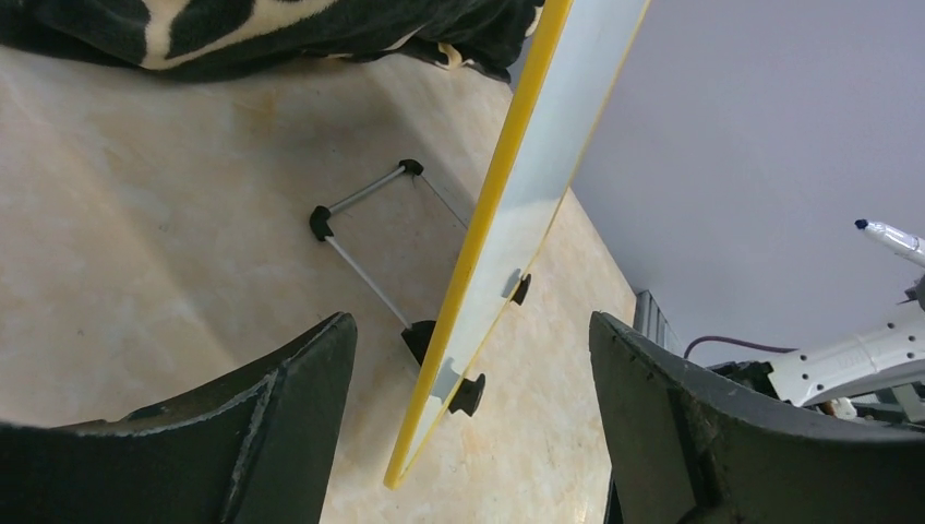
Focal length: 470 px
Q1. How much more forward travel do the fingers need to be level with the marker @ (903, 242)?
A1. 2.1 inches

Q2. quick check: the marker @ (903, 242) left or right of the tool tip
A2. right

